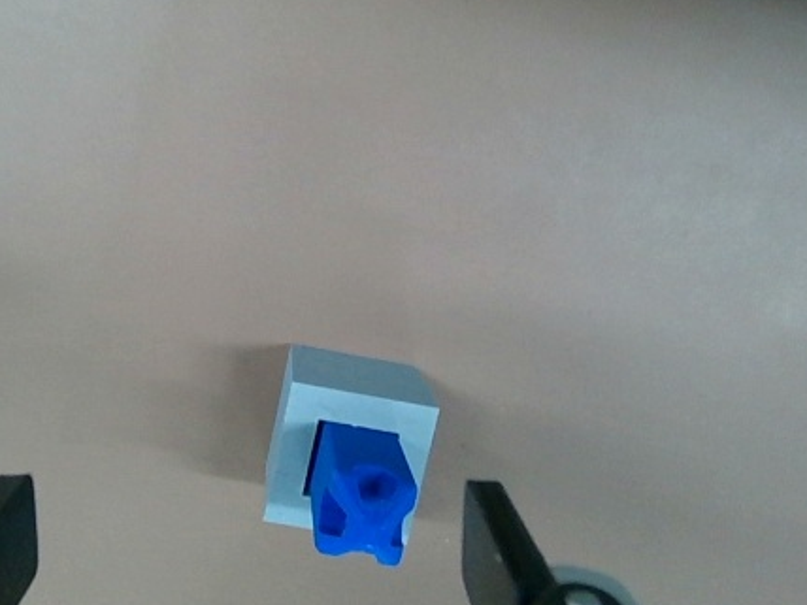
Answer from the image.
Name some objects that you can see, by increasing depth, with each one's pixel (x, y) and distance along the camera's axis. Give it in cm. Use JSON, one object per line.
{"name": "blue plastic part", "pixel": [362, 489], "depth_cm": 37.9}
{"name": "light blue block", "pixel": [319, 385], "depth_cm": 43.4}

